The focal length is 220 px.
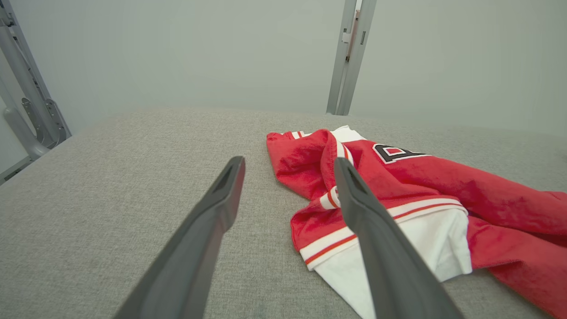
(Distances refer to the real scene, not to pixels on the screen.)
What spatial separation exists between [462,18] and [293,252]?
0.79 m

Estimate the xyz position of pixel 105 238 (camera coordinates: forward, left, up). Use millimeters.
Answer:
(199, 162, -72)

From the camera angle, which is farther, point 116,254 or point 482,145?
point 482,145

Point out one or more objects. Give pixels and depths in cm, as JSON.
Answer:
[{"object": "garment", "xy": [401, 195], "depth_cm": 21.6}]

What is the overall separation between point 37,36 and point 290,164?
926mm

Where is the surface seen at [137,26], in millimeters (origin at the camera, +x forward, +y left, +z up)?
(612, 422, 384)

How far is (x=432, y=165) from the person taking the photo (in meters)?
0.22

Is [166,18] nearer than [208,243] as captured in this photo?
No

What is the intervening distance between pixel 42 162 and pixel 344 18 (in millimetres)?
715

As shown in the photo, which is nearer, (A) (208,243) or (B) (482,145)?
(A) (208,243)

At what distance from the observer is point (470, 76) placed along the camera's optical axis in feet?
2.24

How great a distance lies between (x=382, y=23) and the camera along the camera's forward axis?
60.3 cm

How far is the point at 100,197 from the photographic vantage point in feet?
0.77

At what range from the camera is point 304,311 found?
166mm

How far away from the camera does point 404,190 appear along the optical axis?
0.21m

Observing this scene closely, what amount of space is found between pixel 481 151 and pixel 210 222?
1.482ft

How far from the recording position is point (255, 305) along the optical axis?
16.7 centimetres

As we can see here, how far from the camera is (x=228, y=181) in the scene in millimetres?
89
